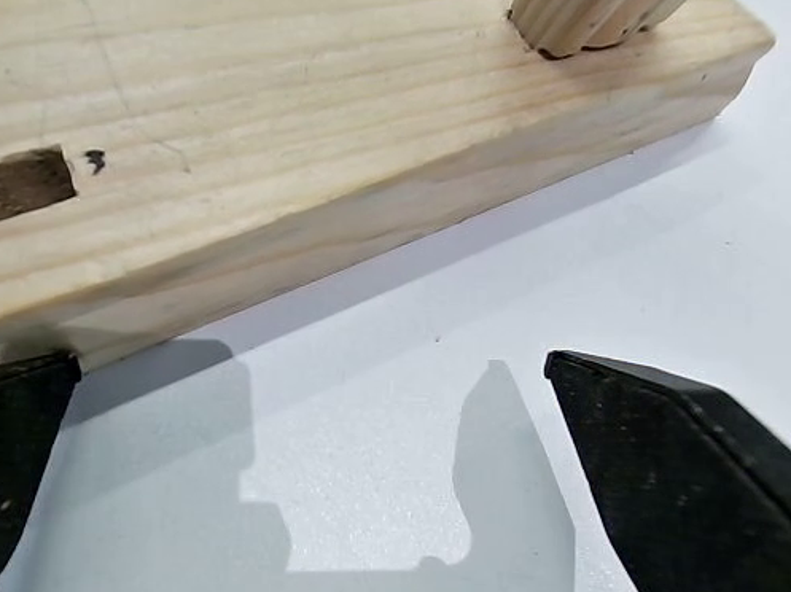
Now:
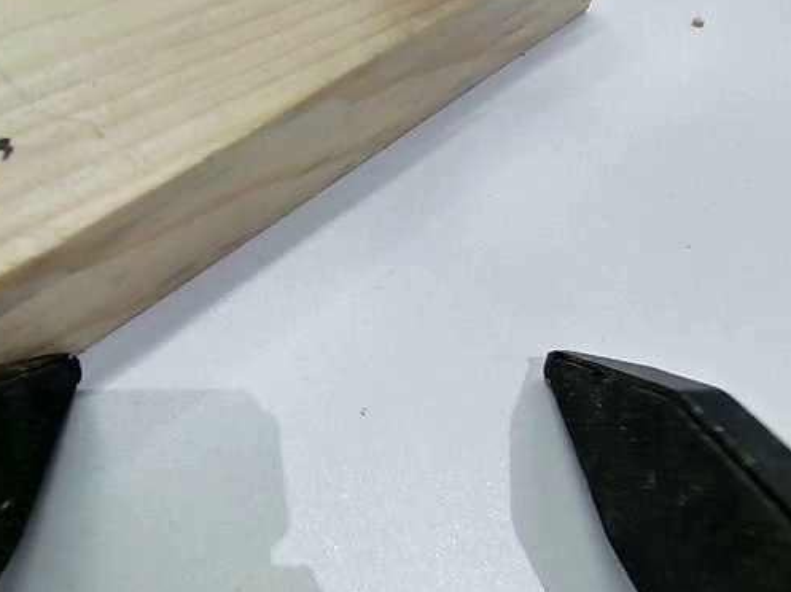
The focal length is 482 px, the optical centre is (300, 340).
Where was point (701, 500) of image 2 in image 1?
on the gripper
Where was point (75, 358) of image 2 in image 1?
on the gripper
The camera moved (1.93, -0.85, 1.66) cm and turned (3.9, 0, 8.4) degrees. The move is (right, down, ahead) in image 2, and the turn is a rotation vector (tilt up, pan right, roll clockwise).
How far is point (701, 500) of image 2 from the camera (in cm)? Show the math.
Same point in image 1: it moves with the camera, so can't triangulate
Depth by eye ≈ 6.1 cm
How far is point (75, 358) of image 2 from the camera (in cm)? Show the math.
Same point in image 1: it moves with the camera, so can't triangulate
Depth by eye ≈ 9.6 cm
